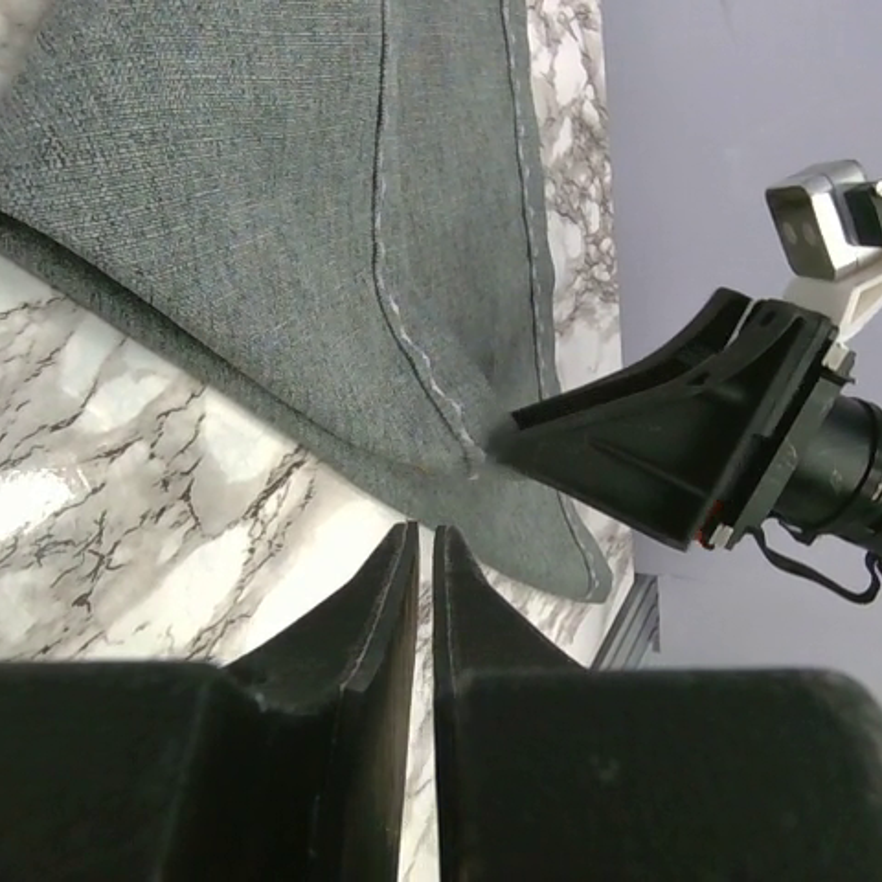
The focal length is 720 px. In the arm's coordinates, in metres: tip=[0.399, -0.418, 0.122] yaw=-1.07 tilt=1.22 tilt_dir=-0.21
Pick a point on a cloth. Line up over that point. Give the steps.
Cloth: pixel (287, 188)
Spot straight below the gripper: (116, 504)
Offset right in the picture ≈ 0.045 m
Offset up in the picture ≈ 0.091 m
Picture right, in the arm's axes = (cos(yaw), sin(yaw)) = (cos(-1.07), sin(-1.07)) = (0.480, -0.877)
Picture up, in the arm's axes = (-sin(yaw), cos(yaw)) = (0.877, 0.480)
Move = offset right × picture right + offset up × picture up = 0.045 × (0.480, -0.877) + 0.091 × (0.877, 0.480) = (0.101, 0.004) m
New position = tip + move = (0.399, -0.418) + (0.101, 0.004) = (0.500, -0.414) m
Length of the move = √(0.101² + 0.004²) = 0.101 m
Lined up already (within 0.02 m)? 0.101 ≥ 0.02, so no
